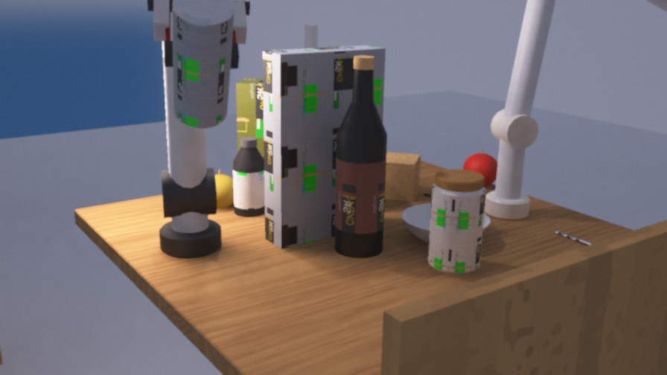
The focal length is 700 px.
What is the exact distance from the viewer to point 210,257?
1.068m

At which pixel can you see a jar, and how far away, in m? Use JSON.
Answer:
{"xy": [456, 221], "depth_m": 0.990}

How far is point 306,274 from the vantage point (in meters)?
1.010

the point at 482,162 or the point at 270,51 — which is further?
the point at 482,162

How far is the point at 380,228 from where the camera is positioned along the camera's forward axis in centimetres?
107.4

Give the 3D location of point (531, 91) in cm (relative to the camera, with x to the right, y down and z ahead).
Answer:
(33.9, -16.4, 119.9)

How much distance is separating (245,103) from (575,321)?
33.55 inches

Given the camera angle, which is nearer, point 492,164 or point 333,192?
point 333,192

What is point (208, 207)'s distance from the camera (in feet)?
3.468

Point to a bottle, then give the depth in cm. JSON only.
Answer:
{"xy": [360, 170], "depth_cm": 103.1}

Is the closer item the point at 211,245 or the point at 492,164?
the point at 211,245

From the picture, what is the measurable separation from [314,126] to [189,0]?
0.492 meters

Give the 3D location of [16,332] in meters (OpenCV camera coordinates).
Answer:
(-1.094, 0.502, 2.420)

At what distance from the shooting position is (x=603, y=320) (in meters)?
0.652

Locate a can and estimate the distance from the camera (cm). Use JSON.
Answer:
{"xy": [202, 60], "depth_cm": 62.0}

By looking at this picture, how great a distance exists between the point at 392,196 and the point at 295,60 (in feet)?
1.349

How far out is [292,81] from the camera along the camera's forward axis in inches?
40.84

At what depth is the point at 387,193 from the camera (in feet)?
4.422

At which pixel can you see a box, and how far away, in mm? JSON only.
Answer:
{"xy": [307, 136], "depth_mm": 1077}

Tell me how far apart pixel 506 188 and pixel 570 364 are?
0.635 metres

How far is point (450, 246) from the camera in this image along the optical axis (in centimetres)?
100.3
